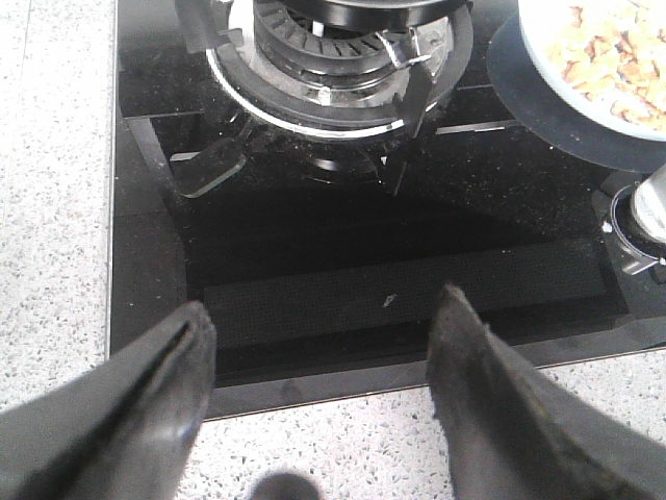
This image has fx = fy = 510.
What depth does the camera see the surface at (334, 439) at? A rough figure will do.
Approximately 0.25 m.
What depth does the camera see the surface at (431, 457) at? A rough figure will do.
Approximately 0.25 m.
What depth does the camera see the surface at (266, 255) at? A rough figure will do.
Approximately 0.29 m.
